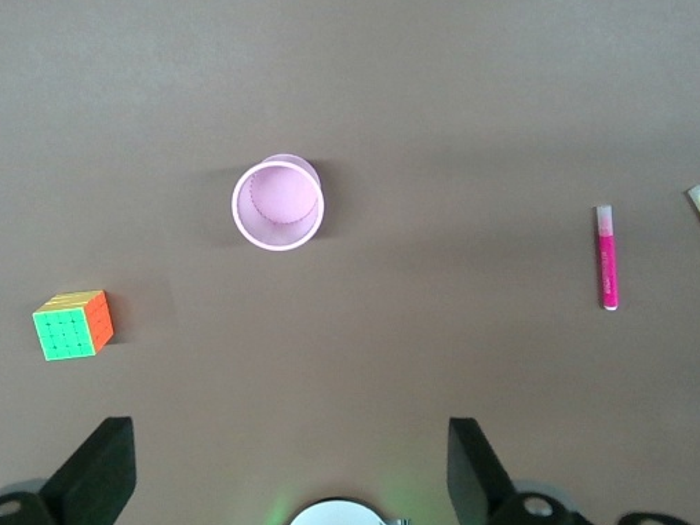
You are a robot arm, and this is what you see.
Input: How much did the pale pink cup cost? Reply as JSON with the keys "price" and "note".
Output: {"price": null, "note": "I can't tell the cup's price from the photo."}
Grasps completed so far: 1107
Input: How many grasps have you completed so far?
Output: I have completed 1107 grasps so far.
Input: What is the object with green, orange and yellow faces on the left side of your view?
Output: A puzzle cube.
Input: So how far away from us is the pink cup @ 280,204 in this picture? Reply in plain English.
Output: It's about 23.5 inches away.
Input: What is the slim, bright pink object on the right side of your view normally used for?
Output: It is normally used for writing, drawing or colouring.
